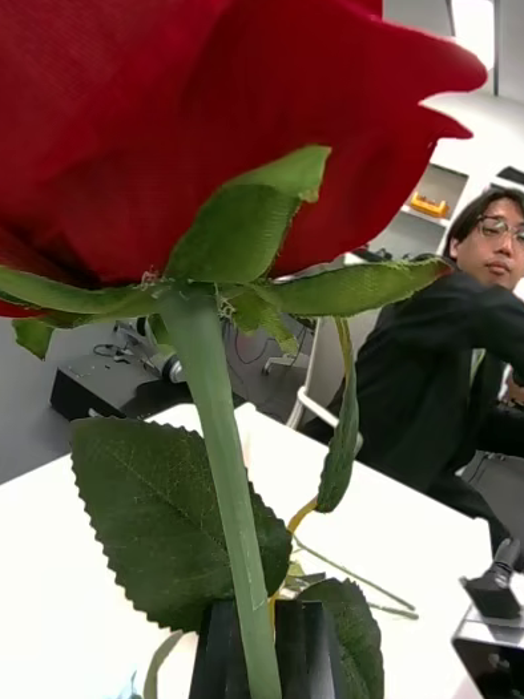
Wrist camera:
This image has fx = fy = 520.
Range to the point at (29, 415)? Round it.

217 cm

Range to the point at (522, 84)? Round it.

442 cm

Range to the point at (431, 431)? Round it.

105 cm

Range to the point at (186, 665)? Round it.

47 cm

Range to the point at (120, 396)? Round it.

215 cm

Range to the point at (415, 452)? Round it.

105 cm

